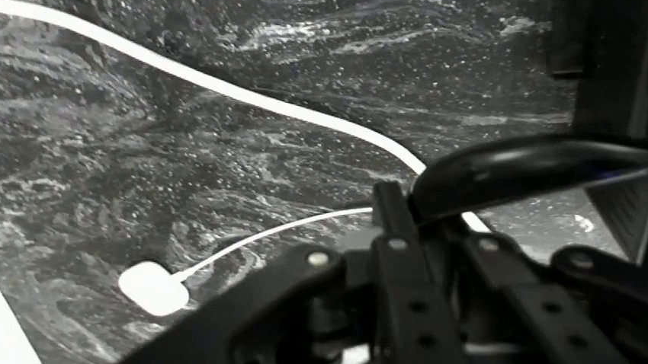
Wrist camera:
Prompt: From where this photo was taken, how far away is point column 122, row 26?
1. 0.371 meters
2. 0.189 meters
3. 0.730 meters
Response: 1. 0.371 meters

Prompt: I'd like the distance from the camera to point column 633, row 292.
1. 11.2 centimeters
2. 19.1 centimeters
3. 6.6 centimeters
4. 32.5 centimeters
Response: 1. 11.2 centimeters

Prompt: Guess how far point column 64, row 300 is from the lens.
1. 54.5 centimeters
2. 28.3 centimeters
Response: 1. 54.5 centimeters

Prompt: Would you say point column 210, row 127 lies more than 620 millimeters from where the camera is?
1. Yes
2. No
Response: 2. No

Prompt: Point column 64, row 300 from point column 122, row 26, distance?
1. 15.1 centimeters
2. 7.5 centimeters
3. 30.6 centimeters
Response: 3. 30.6 centimeters

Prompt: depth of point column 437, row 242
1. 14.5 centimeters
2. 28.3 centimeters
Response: 1. 14.5 centimeters

